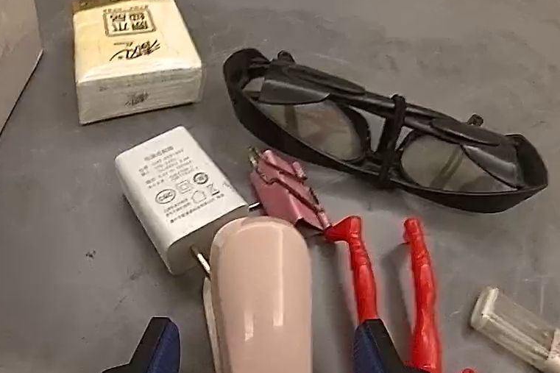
- Someone behind the camera has a finger on the white charger. Should I tell them to slide it left or right to reach the pink stapler?
- right
- Reading the scene left to right like a line of text, which comes first, the pink stapler or the lighter?
- the pink stapler
- Swinging the camera right or left: which one points it more away from the lighter?
- left
- Is the strip of image to the left of the tissue pack narrower than the strip to its right?
- yes
- Suppose you tipped the photo onto its side so its top edge faced right. Which of the pink clip or the tissue pack would sit nearer the right edge?
- the tissue pack
- Would the pink stapler need a longer hook than the pink clip to pull it in to the camera?
- no
